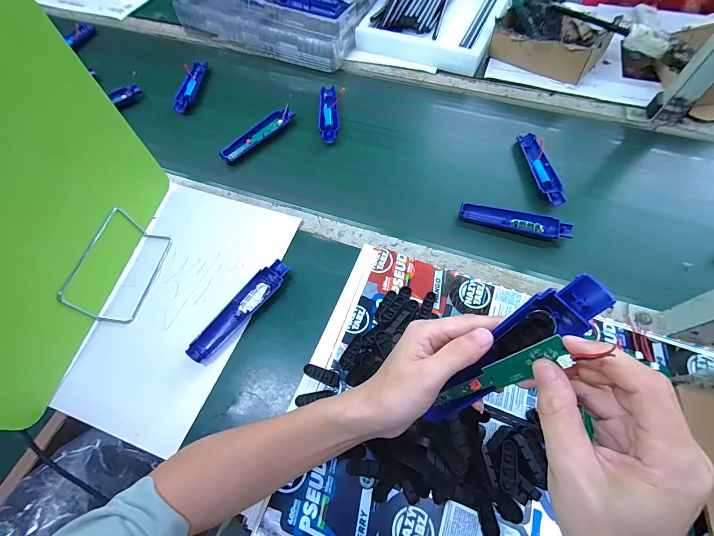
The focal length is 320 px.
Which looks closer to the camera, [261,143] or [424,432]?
[424,432]

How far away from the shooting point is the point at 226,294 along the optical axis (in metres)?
0.482

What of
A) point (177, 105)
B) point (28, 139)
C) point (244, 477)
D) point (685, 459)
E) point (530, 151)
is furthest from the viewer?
point (177, 105)

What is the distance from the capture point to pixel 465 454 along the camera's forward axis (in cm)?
33.4

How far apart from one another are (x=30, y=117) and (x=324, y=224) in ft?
1.168

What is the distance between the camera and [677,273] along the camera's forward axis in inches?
19.20

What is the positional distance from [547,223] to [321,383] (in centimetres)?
42.9

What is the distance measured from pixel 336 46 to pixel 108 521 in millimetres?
842

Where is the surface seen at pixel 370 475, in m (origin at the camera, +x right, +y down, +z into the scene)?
(0.015, 0.227, 0.351)

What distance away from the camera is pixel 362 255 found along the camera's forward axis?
49.6 centimetres

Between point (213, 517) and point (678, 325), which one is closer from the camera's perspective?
point (213, 517)

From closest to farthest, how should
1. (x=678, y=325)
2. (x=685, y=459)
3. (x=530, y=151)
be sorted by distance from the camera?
(x=685, y=459), (x=678, y=325), (x=530, y=151)

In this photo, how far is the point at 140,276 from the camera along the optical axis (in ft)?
1.634

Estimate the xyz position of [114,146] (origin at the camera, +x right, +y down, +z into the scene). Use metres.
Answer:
(-0.353, -0.176, 0.476)

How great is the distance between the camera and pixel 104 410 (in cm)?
39.9

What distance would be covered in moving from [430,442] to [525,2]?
863mm

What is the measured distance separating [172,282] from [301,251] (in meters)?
0.199

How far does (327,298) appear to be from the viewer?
472 millimetres

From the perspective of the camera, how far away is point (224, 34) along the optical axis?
2.552ft

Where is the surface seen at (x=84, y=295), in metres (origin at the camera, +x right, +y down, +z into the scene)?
(-0.366, 0.037, 0.438)

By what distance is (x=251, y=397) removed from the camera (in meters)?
0.410

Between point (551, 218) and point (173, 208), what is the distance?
625 mm
